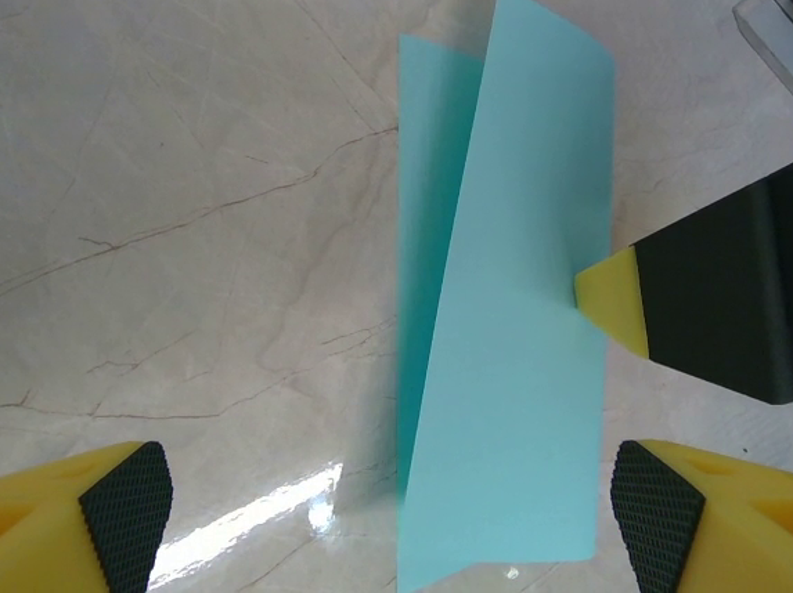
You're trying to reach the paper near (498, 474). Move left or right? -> Right.
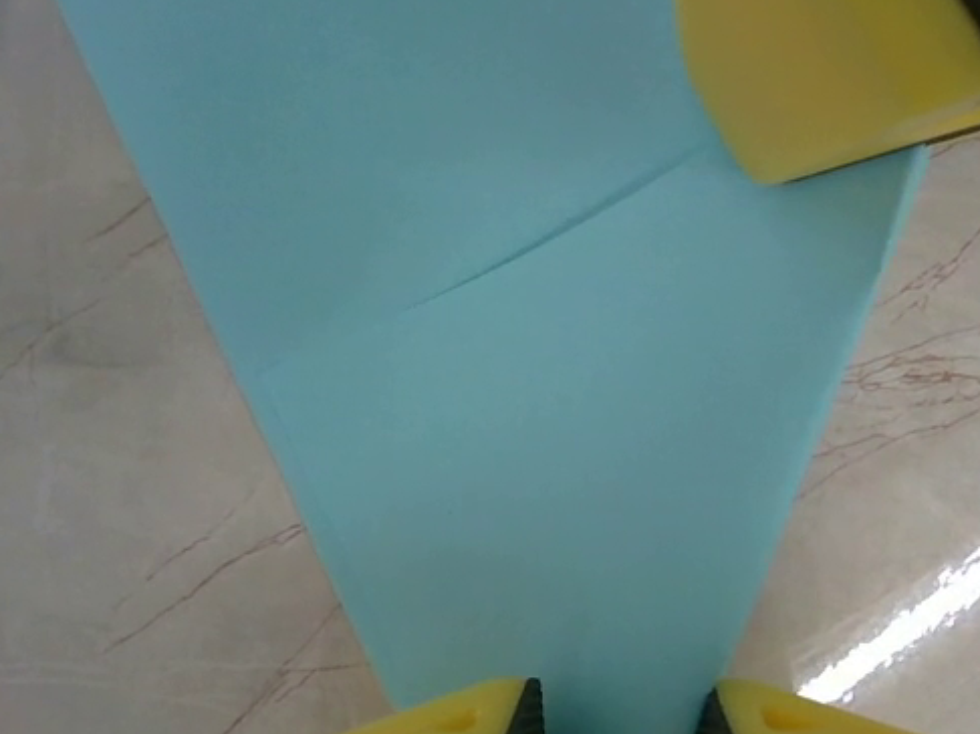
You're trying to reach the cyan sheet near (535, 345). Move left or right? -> Left.
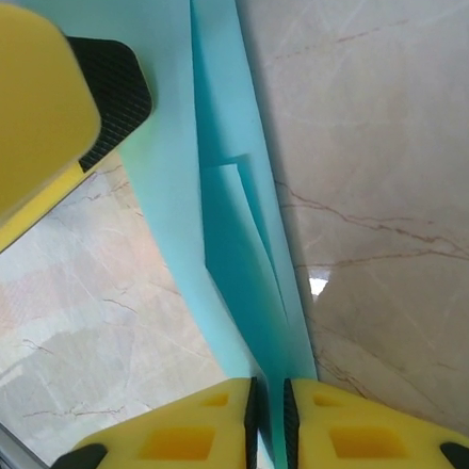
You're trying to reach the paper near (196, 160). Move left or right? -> Left.
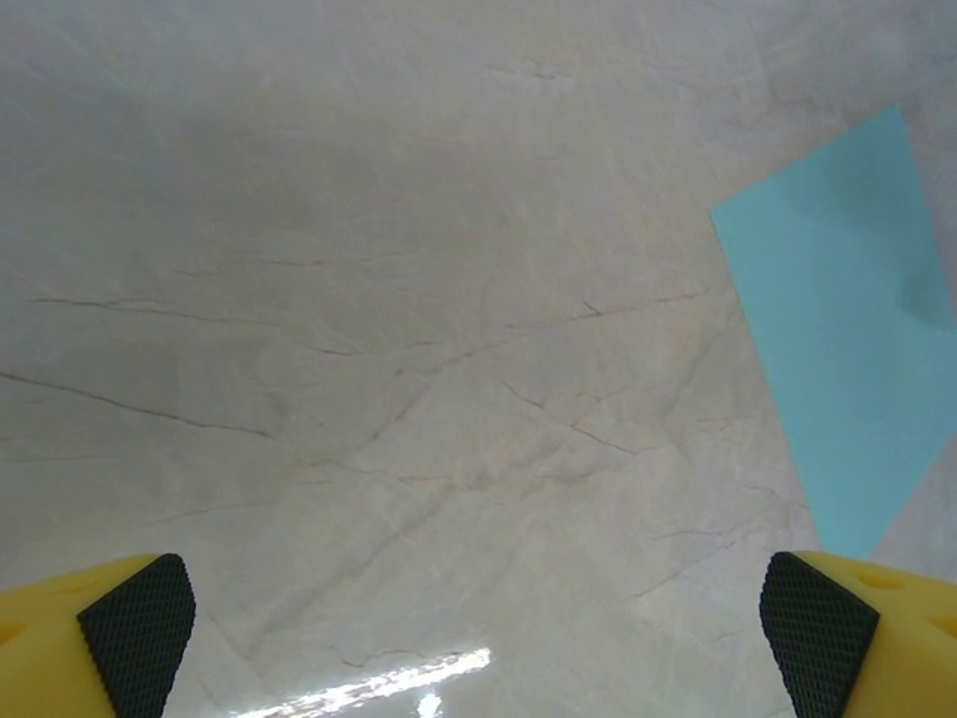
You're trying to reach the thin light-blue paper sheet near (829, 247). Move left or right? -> Right.
